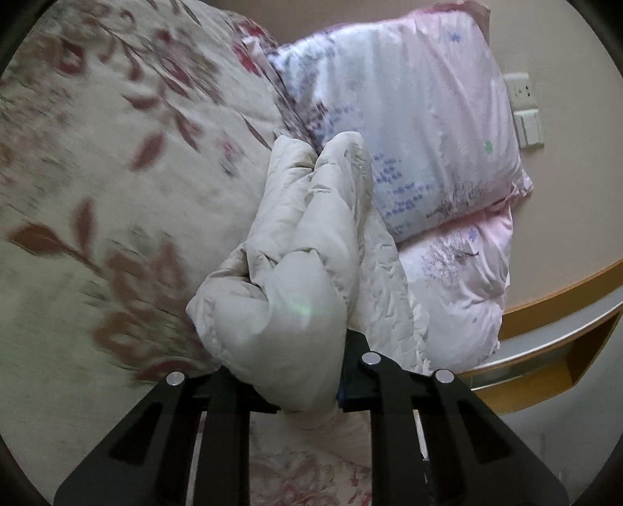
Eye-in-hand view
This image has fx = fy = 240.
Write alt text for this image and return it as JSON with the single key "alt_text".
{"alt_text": "Wrist-camera view of a black gripper at a folded white quilted cover on a floral bed, with pillows nearby"}
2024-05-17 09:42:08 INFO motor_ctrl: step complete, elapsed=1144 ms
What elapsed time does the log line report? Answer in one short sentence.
The log line reports an elapsed time of 1144 ms.
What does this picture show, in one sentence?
A black two-fingered gripper holds a bunched-up white quilted cloth over a bed with floral bedding and two patterned pillows.
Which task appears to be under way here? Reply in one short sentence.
The gripper seems to be folding or moving a white quilted cover on a bed.
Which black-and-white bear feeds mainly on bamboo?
The giant panda
Relative to the camera, is the point at (x=196, y=189) farther off than the flowered bedspread at (x=117, y=187)?
yes
